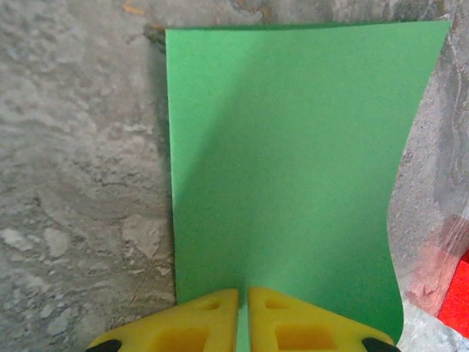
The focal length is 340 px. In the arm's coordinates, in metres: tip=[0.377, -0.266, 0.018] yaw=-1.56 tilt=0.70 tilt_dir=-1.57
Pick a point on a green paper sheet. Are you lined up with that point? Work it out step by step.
Green paper sheet: pixel (291, 118)
Going straight down, the gripper lands at: (236, 303)
Error right in the image ~ 0.014 m
Error up in the image ~ 0.051 m
Image right, in the arm's axes = (cos(yaw), sin(yaw)) = (cos(-1.56), sin(-1.56)) = (0.011, -1.000)
Image up, in the arm's axes = (-sin(yaw), cos(yaw)) = (1.000, 0.011)
Move = error right * image right + error up * image up = 0.014 * (0.011, -1.000) + 0.051 * (1.000, 0.011) = (0.051, -0.013) m
New position = tip + move = (0.377, -0.266) + (0.051, -0.013) = (0.428, -0.279) m
Length of the move = sqrt(0.051**2 + (-0.013)**2) = 0.053 m
Lined up (within 0.02 m)? 0.053 >= 0.02, so no
